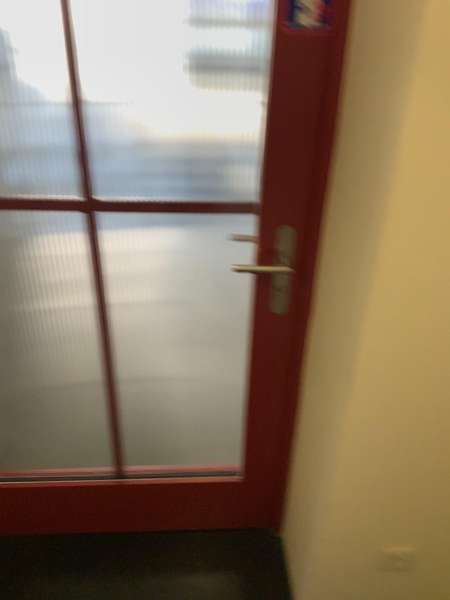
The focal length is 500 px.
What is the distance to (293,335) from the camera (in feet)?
4.12

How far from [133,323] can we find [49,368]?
1.75 feet

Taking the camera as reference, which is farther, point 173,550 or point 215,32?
point 173,550

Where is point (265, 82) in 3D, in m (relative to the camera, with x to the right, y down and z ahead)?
(0.08, -0.42, 0.98)

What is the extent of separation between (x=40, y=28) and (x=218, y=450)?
5.16 ft

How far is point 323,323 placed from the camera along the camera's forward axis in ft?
3.41

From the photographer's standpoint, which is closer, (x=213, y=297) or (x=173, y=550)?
(x=173, y=550)

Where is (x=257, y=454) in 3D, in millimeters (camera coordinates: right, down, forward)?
(95, 465, 1479)

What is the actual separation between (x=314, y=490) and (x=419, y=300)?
0.54m

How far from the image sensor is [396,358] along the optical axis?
888mm

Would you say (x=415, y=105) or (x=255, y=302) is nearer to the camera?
(x=415, y=105)

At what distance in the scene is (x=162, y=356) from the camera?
96.0 inches

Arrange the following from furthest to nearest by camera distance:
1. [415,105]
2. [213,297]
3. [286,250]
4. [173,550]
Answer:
[213,297]
[173,550]
[286,250]
[415,105]

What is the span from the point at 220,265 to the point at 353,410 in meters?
2.37

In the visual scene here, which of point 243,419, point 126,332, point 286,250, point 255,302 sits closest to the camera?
point 286,250

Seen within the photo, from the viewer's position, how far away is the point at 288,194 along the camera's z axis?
3.49 ft

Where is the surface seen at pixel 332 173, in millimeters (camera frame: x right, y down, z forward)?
(206, -241, 960)

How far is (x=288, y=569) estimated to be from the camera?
1.45 meters

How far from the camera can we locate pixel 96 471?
5.09 feet

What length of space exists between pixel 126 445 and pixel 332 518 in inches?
42.4

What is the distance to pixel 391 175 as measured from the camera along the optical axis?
71cm

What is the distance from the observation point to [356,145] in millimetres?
827

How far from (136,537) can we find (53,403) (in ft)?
2.48
